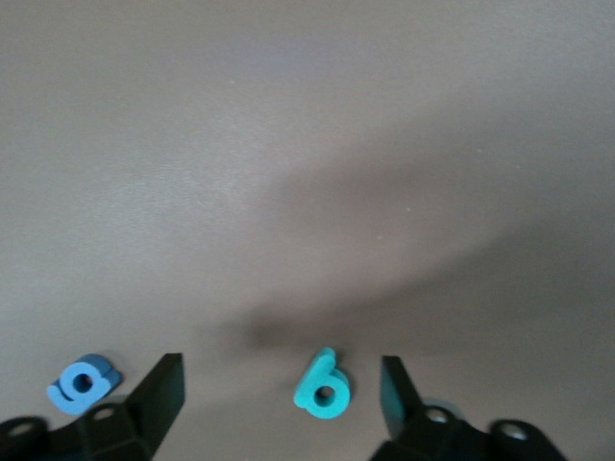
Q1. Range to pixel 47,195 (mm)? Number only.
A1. 186

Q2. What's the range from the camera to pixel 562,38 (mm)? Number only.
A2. 157

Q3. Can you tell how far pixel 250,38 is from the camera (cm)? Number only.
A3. 17

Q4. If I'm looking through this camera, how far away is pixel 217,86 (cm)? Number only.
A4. 17

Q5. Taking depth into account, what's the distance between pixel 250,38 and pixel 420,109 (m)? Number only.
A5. 0.08

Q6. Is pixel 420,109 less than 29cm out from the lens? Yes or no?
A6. Yes.

